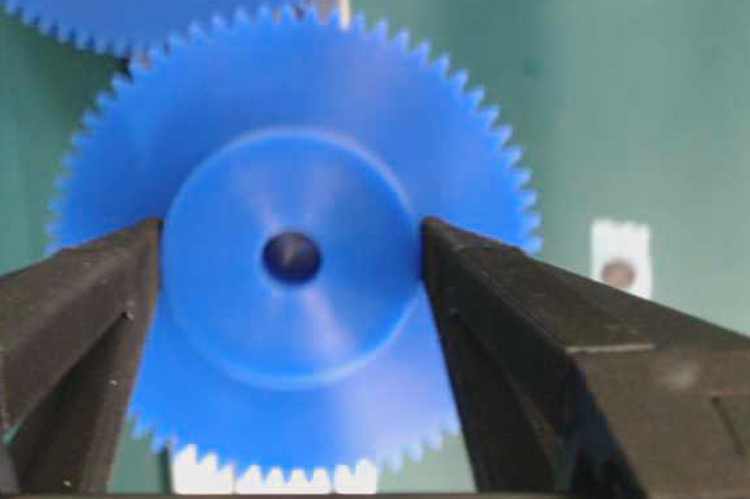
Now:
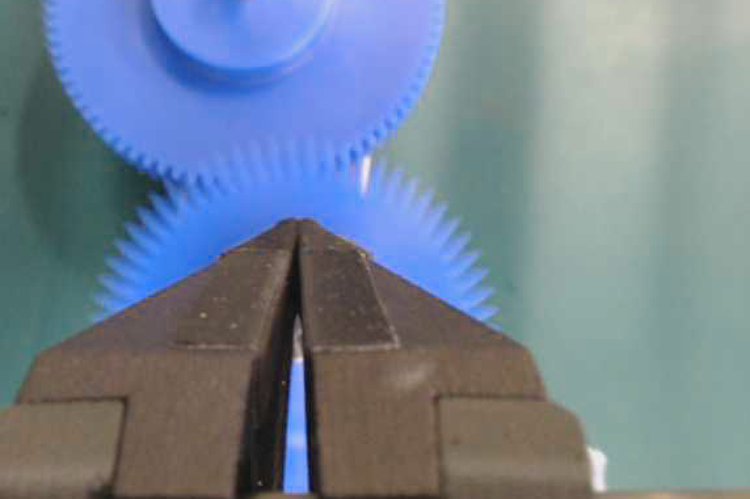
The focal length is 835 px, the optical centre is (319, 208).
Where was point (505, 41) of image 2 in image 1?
out of view
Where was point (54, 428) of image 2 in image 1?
on the gripper
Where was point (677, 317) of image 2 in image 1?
out of view
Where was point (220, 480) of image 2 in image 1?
on the gripper
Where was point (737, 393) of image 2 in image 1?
out of view
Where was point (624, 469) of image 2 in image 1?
hidden
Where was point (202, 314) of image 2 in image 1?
on the gripper
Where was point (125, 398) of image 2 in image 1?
on the gripper
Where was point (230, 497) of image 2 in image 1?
on the gripper
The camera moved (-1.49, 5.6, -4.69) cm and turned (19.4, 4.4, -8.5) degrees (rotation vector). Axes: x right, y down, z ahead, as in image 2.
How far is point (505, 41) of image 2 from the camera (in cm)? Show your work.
Same point in image 1: out of view, so can't triangulate
Estimated depth ≈ 30.0 cm
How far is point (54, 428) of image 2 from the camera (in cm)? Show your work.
Same point in image 1: it moves with the camera, so can't triangulate
Estimated depth ≈ 7.9 cm
